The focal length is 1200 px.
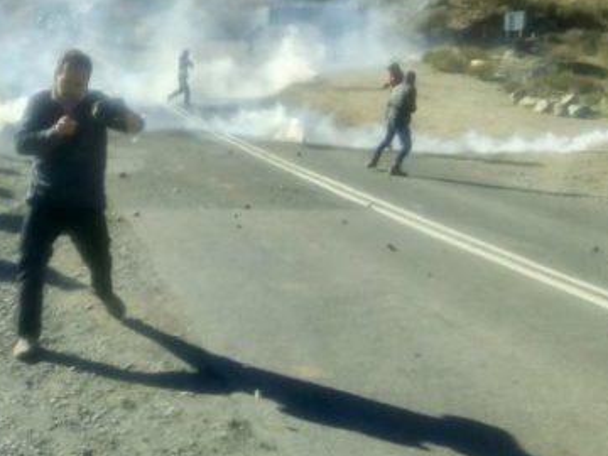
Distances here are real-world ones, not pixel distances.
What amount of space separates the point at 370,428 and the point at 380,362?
3.83ft

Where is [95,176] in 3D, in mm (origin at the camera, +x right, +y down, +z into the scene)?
(-1152, -284, 6550)

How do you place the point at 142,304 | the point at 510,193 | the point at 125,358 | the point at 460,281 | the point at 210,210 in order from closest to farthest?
the point at 125,358 < the point at 142,304 < the point at 460,281 < the point at 210,210 < the point at 510,193

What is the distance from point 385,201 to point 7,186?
433 cm

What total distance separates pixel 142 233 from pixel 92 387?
4.91 meters

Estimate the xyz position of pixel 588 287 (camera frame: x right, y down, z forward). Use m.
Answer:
(2.12, 0.45, 9.23)

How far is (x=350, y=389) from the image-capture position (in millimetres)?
6213

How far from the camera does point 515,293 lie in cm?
891

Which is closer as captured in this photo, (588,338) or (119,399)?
(119,399)

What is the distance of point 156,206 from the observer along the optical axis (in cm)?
1263

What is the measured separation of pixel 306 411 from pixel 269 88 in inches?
1393

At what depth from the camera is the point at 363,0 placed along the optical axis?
59453 mm

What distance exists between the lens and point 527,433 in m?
5.65

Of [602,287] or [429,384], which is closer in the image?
[429,384]

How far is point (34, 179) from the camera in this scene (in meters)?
6.55

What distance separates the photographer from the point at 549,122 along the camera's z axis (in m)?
27.2

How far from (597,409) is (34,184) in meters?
3.17

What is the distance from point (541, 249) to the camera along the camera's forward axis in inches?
440

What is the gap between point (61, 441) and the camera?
5183 mm

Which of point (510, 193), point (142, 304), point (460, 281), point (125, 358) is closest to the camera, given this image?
point (125, 358)

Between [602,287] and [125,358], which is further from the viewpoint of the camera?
[602,287]

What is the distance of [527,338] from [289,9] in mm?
47591

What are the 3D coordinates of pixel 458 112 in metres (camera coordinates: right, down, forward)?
(3.76, -2.83, 29.64)
